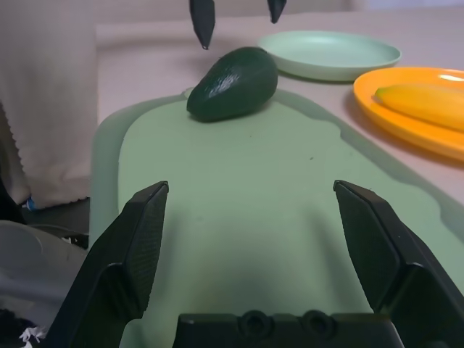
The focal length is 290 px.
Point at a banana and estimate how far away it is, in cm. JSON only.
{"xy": [429, 103], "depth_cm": 26.0}
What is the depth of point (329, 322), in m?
0.061
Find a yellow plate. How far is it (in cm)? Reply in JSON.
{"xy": [415, 75], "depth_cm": 33.7}
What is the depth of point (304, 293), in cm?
13.9
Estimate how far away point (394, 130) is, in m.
0.246
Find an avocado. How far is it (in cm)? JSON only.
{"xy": [241, 83], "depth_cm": 25.5}
